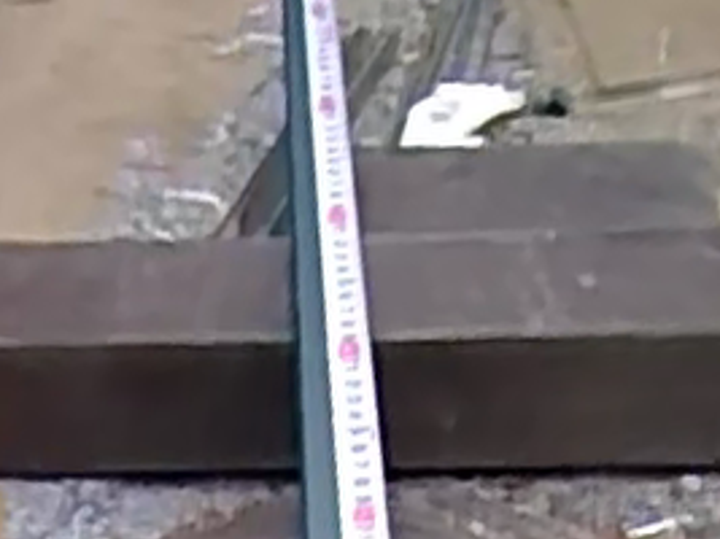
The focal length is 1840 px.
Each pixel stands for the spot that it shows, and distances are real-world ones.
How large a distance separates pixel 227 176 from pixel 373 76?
136mm

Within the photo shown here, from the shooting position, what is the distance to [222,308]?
0.837 metres

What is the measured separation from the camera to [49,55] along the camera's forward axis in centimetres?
119.7

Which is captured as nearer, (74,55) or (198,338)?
(198,338)

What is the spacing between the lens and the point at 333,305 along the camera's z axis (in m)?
0.806

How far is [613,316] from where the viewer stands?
84.5 cm

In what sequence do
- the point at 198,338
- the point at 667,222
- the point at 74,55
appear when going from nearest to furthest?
the point at 198,338 → the point at 667,222 → the point at 74,55

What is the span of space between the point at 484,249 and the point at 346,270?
9.9 cm

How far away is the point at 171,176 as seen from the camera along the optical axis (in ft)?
3.550

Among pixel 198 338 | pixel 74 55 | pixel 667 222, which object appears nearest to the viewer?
pixel 198 338

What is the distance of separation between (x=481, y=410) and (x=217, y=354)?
0.127 metres

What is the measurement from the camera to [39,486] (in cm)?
86.5

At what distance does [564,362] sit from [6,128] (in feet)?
1.436

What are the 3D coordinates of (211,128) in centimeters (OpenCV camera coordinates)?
(-9.0, -8.6, 111.8)

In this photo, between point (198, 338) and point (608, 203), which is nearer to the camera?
point (198, 338)

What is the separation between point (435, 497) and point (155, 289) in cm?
16.5

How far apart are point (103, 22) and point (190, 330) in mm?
438

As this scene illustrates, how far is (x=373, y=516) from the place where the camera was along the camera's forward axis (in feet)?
2.329

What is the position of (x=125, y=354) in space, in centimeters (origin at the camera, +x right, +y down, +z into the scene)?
(-10.7, 3.9, 83.4)

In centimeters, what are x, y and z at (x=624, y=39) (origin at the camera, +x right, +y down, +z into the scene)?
(16.7, -14.7, 120.2)

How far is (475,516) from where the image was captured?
2.848 feet

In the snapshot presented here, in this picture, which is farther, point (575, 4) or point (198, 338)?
point (575, 4)

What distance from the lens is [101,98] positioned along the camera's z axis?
1.164 meters
